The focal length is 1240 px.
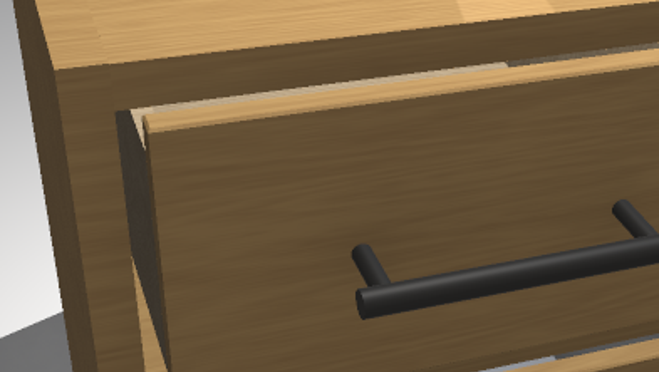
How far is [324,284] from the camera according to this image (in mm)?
455

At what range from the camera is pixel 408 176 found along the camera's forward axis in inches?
17.39

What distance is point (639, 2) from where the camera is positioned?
44.8cm

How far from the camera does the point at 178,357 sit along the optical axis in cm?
45.3

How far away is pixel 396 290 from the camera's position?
0.424 metres
